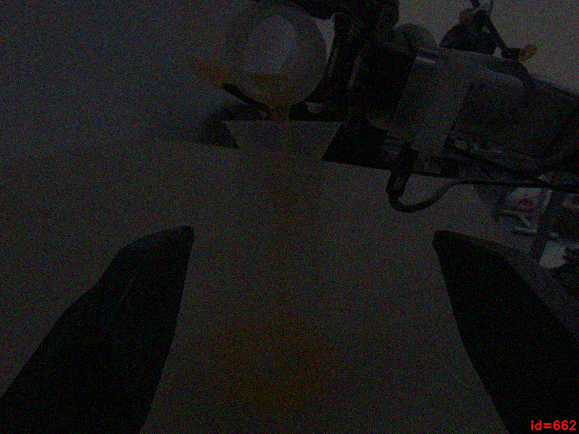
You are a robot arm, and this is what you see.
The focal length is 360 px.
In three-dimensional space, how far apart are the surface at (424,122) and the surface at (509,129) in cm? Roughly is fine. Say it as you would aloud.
Eight centimetres.

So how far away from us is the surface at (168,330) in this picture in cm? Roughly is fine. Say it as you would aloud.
Eight centimetres.

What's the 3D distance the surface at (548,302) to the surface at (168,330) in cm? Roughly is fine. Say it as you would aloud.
Eight centimetres.

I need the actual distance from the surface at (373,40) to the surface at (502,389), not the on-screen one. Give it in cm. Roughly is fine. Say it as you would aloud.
Seventeen centimetres.

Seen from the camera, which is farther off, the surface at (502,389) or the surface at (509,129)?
The surface at (509,129).

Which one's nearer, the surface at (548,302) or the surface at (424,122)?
The surface at (548,302).

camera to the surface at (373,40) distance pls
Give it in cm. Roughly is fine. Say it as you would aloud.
Nineteen centimetres.

